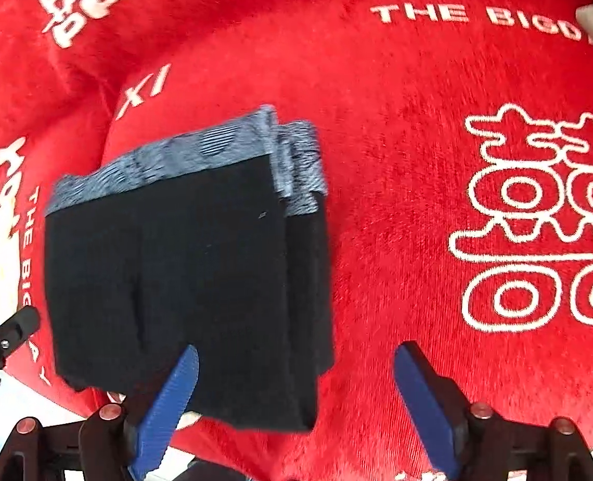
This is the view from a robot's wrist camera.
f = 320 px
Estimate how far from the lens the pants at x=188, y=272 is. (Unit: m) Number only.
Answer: 0.163
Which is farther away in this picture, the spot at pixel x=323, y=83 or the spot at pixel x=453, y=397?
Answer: spot at pixel x=323, y=83
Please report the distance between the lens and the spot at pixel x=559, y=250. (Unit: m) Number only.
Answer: 0.149
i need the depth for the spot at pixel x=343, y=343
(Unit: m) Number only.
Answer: 0.192
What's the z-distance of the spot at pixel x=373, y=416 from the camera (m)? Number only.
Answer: 0.184
